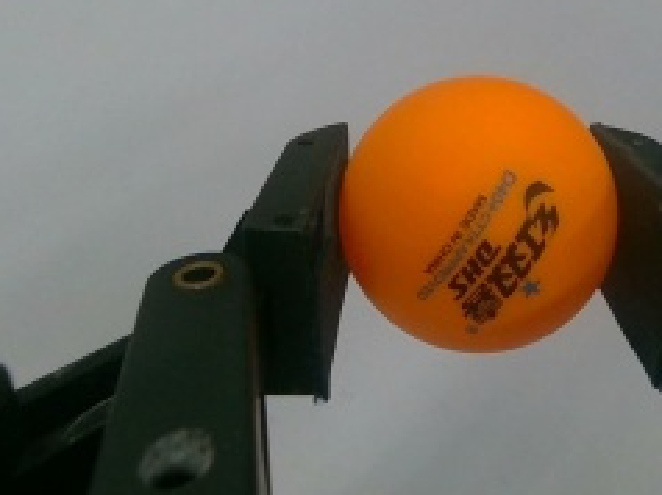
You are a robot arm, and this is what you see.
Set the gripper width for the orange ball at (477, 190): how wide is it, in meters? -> ~0.041 m.
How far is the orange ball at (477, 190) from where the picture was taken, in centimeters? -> ~8.1 cm.
